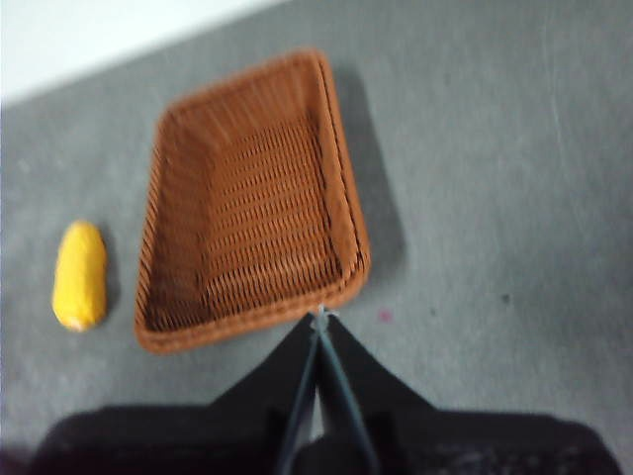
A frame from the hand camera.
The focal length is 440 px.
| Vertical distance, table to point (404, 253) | 0.0 cm. |
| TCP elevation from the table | 20.7 cm. |
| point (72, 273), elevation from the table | 2.7 cm. |
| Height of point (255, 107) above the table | 3.9 cm. |
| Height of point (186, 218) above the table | 2.7 cm. |
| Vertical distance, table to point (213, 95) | 6.6 cm. |
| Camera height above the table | 32.8 cm. |
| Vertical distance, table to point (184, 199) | 3.1 cm. |
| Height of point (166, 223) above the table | 4.5 cm. |
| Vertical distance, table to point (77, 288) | 2.6 cm. |
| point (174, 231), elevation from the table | 3.7 cm. |
